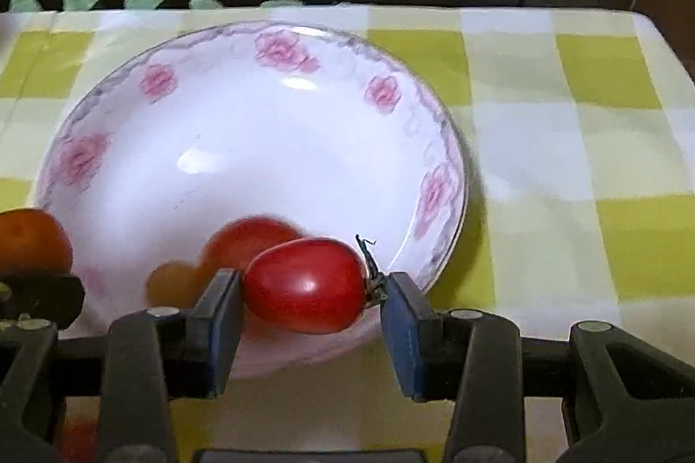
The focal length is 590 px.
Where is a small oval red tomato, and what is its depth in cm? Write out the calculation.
Position in the image: (305, 285)
Endpoints: (304, 239), (304, 332)
Apparent size = 332 - 239 = 93 px
Actual size ~ 2.2 cm
Distance = focal length * actual size / apparent size = 590 * 2.2 / 93 = 14.0 cm
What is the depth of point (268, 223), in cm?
21.1
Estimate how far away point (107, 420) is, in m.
0.064
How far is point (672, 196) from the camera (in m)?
0.250
